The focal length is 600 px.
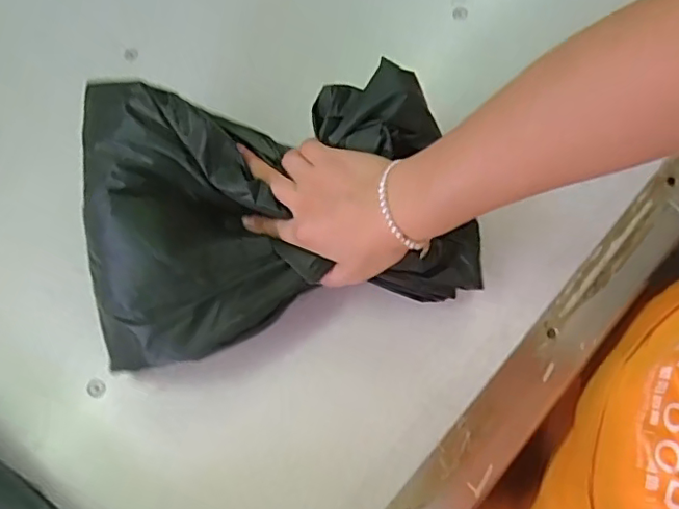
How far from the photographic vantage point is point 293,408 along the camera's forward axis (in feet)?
1.586

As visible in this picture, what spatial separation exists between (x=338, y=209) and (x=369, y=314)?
117mm

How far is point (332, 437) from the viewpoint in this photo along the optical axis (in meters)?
0.477

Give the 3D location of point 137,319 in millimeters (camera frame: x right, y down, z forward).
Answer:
(-146, 47, 427)

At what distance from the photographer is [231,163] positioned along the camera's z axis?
17.43 inches

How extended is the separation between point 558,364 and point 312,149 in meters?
0.264

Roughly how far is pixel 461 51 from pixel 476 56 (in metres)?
0.054

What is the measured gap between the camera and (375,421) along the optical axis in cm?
47.9

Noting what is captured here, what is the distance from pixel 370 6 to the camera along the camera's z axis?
1.085 meters

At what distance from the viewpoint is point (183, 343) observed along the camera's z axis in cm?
43.0

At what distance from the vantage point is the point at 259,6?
1.053m

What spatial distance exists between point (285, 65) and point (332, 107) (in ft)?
2.378

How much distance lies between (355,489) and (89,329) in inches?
10.11

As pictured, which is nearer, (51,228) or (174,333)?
(174,333)

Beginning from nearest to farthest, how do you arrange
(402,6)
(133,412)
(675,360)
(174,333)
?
(675,360) → (174,333) → (133,412) → (402,6)

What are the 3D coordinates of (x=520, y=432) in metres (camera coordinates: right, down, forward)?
(0.143, 0.141, 0.477)

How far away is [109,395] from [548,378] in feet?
1.176

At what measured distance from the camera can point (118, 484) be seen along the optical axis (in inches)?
17.99

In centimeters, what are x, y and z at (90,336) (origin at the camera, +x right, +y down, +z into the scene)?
(-21.1, 6.9, 49.8)

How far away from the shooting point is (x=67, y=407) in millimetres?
479

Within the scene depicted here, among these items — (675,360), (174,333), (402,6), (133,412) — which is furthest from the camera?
(402,6)

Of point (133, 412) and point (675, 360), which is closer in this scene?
point (675, 360)
